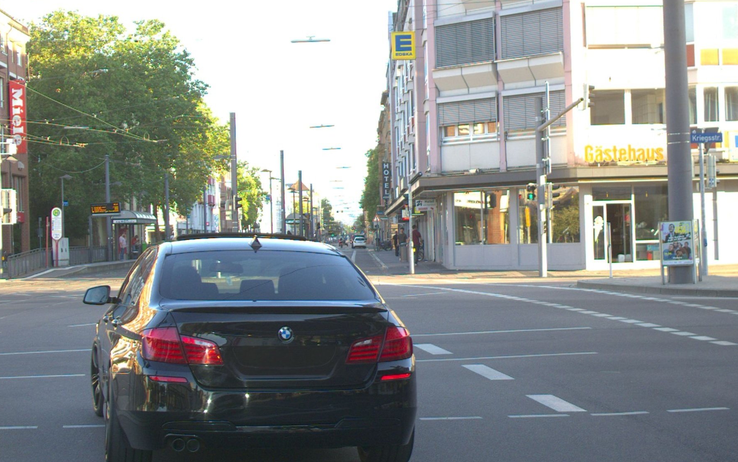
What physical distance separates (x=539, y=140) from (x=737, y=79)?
7.52m

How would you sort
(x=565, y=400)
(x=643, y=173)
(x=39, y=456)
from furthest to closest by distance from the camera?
(x=643, y=173), (x=565, y=400), (x=39, y=456)

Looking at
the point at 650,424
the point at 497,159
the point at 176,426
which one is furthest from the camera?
the point at 497,159

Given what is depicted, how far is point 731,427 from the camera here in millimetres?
10750

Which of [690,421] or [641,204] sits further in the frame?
[641,204]

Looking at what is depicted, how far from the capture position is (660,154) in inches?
2021

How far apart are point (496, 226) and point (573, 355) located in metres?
39.0

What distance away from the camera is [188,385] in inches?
299

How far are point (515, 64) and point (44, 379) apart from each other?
4042 cm

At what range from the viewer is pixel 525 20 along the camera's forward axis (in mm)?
53546

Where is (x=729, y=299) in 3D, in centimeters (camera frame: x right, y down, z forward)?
(649, 122, 2562)

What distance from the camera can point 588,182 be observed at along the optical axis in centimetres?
5261

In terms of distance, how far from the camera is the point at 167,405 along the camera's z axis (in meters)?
7.57

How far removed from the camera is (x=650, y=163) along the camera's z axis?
5249 cm

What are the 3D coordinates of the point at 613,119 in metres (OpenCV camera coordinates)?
(10.88, -4.93, 63.17)

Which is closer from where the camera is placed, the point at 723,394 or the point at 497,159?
the point at 723,394

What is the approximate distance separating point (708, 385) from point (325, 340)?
275 inches

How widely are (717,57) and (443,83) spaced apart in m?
10.7

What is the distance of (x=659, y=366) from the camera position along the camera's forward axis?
15.3 m

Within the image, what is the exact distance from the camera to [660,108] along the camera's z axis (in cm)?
5473

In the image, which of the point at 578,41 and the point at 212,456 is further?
the point at 578,41

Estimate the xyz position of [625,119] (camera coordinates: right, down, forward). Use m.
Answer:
(10.58, -4.59, 58.77)

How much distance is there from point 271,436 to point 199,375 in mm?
501
